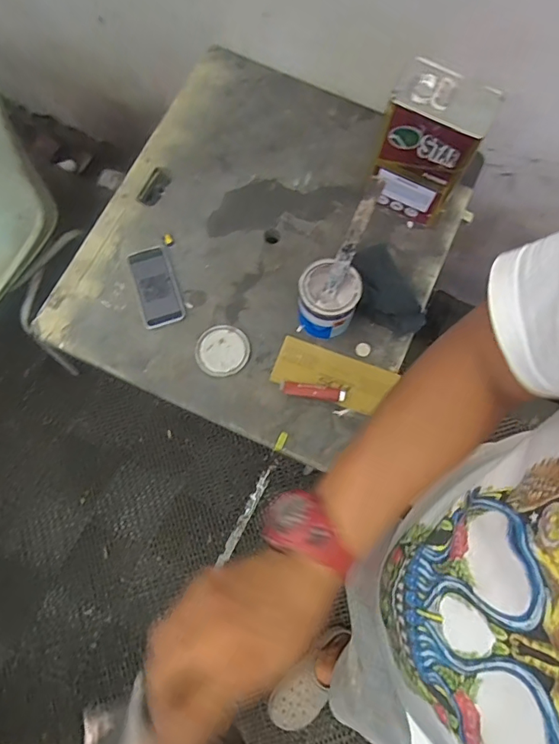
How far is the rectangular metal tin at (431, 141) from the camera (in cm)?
86.4
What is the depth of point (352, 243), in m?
0.76
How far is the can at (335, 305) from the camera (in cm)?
85.3
